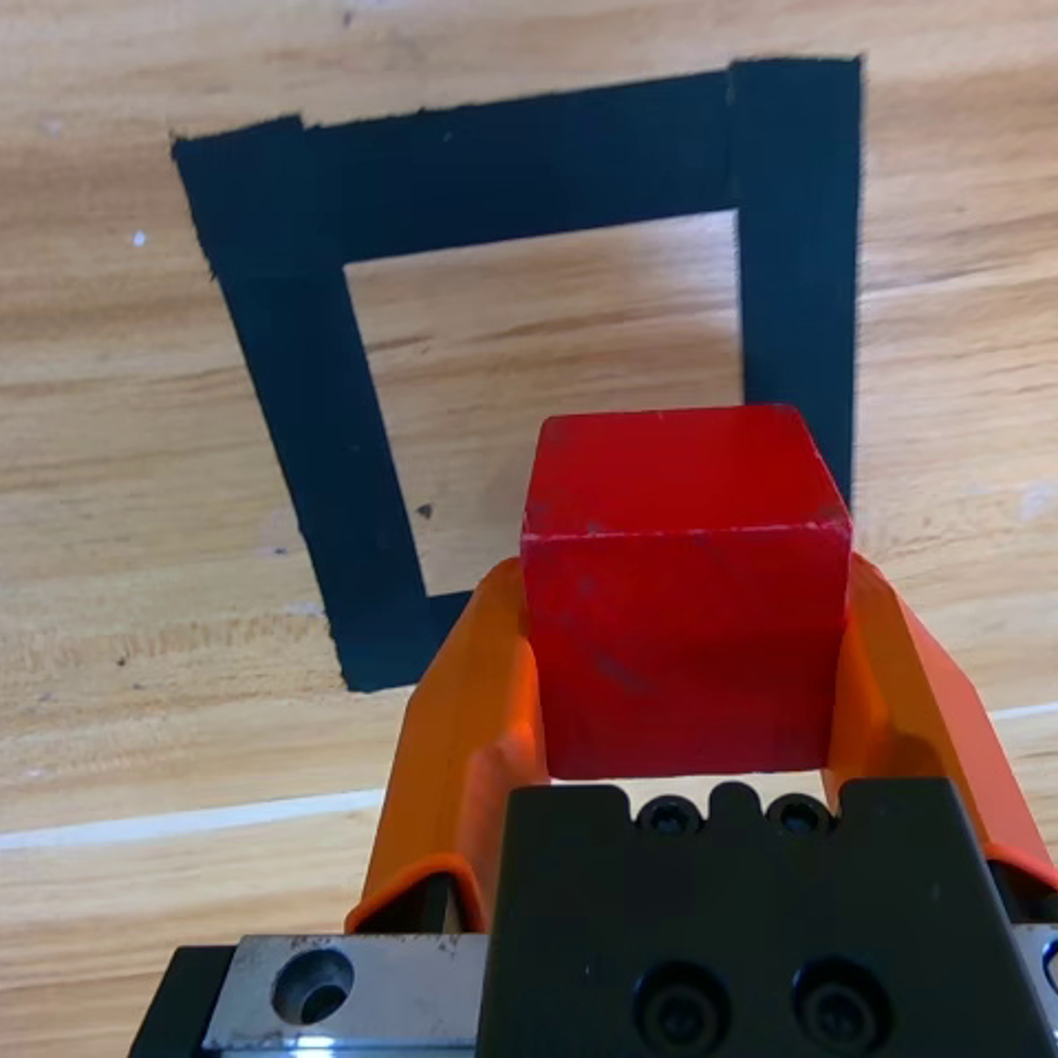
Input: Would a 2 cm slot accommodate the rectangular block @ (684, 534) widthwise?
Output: no
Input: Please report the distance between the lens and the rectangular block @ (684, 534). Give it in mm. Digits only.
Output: 102
